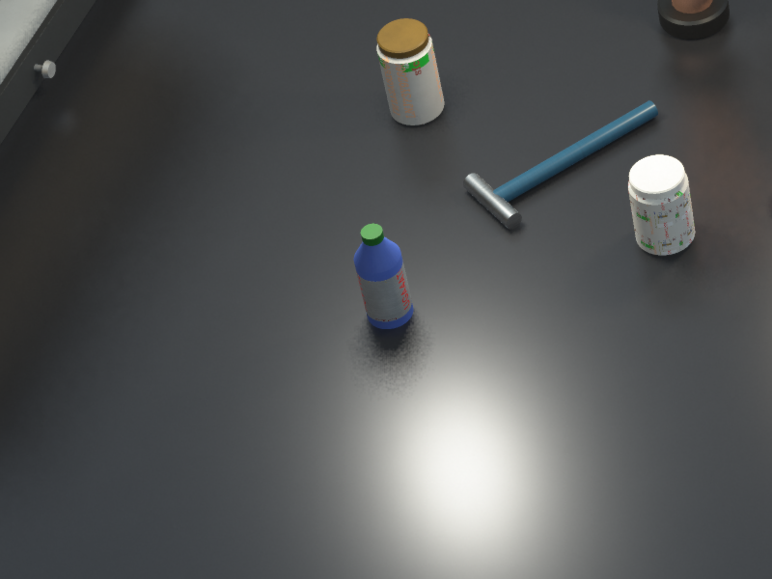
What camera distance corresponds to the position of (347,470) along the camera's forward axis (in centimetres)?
443.7

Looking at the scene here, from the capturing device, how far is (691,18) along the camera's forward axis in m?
4.903

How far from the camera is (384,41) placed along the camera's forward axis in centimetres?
480.6

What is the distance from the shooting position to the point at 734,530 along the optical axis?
167.63 inches

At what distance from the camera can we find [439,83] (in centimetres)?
487.0

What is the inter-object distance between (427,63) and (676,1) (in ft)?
1.284

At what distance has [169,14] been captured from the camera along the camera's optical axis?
16.924 ft

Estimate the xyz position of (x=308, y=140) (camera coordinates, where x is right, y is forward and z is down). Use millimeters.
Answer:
(-114, 4905, -218)

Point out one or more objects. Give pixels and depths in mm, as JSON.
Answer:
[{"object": "bottle", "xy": [382, 280], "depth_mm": 4541}, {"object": "hammer", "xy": [552, 166], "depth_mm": 4750}]

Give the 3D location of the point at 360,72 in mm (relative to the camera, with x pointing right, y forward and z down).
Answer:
(-38, 4991, -323)

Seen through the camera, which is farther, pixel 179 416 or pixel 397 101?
pixel 397 101

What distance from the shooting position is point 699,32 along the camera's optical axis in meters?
4.908

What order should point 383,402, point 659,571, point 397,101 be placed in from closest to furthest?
point 659,571
point 383,402
point 397,101

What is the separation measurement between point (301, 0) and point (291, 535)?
107.6 cm

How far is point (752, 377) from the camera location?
4.436 metres

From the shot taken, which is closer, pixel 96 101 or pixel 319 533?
pixel 319 533

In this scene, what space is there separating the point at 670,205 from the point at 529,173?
0.272 meters

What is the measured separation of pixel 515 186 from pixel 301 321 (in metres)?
0.366
